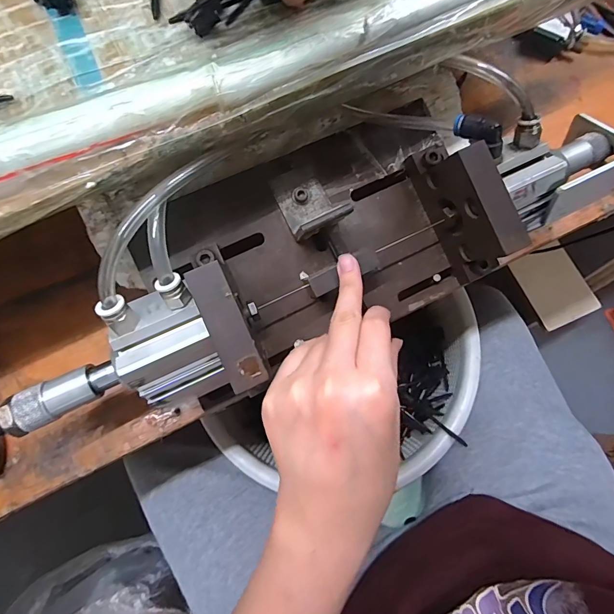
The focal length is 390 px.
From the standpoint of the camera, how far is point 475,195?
8.88 inches

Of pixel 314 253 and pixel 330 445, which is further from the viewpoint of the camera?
pixel 314 253

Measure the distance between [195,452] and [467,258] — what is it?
0.35 metres

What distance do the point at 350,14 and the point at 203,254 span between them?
0.545 ft

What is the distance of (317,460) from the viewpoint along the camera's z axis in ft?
0.64

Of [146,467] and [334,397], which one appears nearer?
[334,397]

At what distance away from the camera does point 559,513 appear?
38.7 cm

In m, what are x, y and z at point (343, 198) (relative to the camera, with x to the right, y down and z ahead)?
(0.028, -0.083, 0.284)

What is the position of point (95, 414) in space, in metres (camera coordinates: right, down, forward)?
(-0.153, 0.075, 0.296)

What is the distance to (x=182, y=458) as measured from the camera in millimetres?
450

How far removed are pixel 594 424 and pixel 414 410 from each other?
82.3 cm

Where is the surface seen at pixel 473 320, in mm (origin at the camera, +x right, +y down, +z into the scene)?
(213, 14, 497)

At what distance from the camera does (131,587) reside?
1.733 feet

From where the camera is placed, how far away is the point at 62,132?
7.10 inches

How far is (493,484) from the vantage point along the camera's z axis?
41.3 cm

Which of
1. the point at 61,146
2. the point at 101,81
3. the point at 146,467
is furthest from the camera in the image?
the point at 146,467

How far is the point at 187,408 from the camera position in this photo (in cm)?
30.2

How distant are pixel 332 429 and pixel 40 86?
0.24m

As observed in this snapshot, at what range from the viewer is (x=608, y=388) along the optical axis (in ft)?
3.27

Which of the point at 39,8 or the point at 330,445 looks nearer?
the point at 330,445

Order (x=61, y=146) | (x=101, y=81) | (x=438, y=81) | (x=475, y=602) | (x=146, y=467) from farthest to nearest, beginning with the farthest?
(x=146, y=467), (x=438, y=81), (x=475, y=602), (x=101, y=81), (x=61, y=146)

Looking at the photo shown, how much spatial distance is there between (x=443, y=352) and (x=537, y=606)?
33.4cm
